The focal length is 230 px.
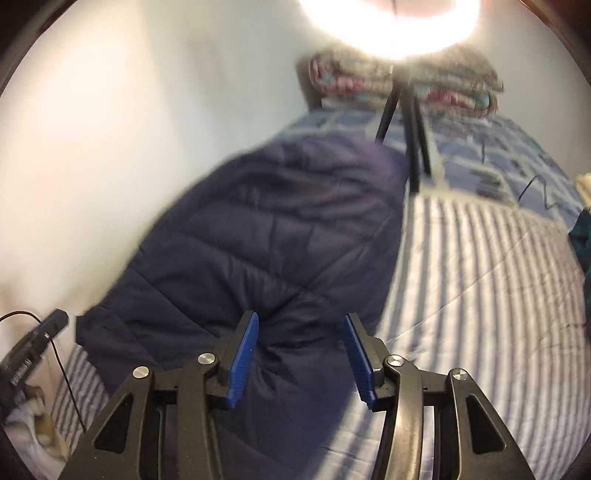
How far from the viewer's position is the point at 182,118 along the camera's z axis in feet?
1.218

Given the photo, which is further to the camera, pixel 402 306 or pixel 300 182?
pixel 300 182

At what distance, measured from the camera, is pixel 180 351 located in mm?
186

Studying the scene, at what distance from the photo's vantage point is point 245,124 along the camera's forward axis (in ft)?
1.869

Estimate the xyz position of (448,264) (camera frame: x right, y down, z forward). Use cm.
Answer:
(16.4, 1.1, 20.7)

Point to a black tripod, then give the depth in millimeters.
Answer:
(410,121), 283 millimeters

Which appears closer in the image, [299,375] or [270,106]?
[299,375]

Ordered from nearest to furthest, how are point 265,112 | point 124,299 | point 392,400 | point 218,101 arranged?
point 392,400, point 124,299, point 218,101, point 265,112

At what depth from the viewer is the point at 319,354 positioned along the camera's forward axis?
0.163 metres

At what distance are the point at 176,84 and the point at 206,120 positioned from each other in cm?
12.7

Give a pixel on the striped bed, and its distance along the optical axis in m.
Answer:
[480, 280], 0.180 m

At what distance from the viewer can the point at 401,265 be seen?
0.220 m

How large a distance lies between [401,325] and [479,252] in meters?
0.148

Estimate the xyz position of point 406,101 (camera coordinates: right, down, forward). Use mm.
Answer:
(172, -242, 267)

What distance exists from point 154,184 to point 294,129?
554 mm

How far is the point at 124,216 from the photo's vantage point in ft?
0.997

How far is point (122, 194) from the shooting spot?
292mm

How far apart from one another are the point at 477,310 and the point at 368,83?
863mm

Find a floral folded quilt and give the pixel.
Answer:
(447,82)

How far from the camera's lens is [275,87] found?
0.665 meters
